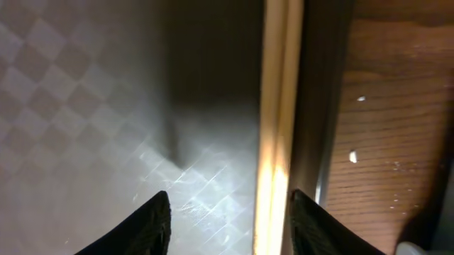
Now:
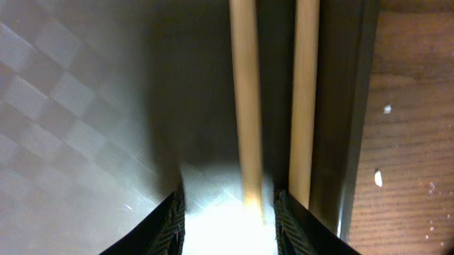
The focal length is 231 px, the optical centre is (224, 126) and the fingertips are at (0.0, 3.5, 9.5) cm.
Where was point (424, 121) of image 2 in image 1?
[390, 110]
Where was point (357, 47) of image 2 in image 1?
[334, 48]
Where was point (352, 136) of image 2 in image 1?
[329, 123]
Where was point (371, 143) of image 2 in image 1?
[346, 128]
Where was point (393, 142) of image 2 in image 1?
[365, 127]
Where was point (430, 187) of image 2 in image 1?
[395, 165]
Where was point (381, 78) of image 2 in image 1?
[355, 74]
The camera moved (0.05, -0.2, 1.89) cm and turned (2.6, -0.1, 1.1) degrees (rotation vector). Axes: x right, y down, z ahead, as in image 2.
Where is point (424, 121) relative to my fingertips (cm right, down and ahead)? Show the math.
In image 1: (390, 110)
Lens distortion: small
With the camera's turn undone = (390, 110) rotated by (-2.6, 0.1, -1.1) degrees = (390, 117)
Parallax in x = 390 - 424 = -34 px
Pixels from centre = 390 - 224 = 166 px
Depth = (focal length * move right - pixels from centre * move ahead) / parallax = (231 * 0.05 - 166 * 1.89) / (-34) = (11.55 - 313.74) / (-34) = -302.19 / (-34) = 8.9 cm
Right of the camera = (x - centre x) * depth / focal length = (424 - 224) * 8.9 / 231 = 7.7 cm
Down from the camera = (y - centre y) * depth / focal length = (121 - 126) * 8.9 / 231 = -0.2 cm
From the fingertips = (right, down, depth) - fingertips = (7.7, -0.2, 8.9) - (0.0, 3.5, 9.5) = (7.7, -3.7, -0.6) cm
Between the fingers? no
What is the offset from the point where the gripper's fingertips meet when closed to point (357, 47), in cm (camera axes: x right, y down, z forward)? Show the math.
In image 1: (334, 48)
Lens distortion: small
With the camera's turn undone = (334, 48) rotated by (-2.6, 0.1, -1.1) degrees = (332, 57)
Parallax in x = 332 - 357 = -25 px
Pixels from centre = 332 - 224 = 108 px
Depth = (focal length * move right - pixels from centre * move ahead) / parallax = (231 * 0.05 - 108 * 1.89) / (-25) = (11.55 - 204.12) / (-25) = -192.57 / (-25) = 7.7 cm
Right of the camera = (x - centre x) * depth / focal length = (357 - 224) * 7.7 / 231 = 4.4 cm
Down from the camera = (y - centre y) * depth / focal length = (47 - 126) * 7.7 / 231 = -2.6 cm
From the fingertips = (right, down, depth) - fingertips = (4.4, -2.6, 7.7) - (0.0, 3.5, 9.5) = (4.4, -6.1, -1.8) cm
Between the fingers? no
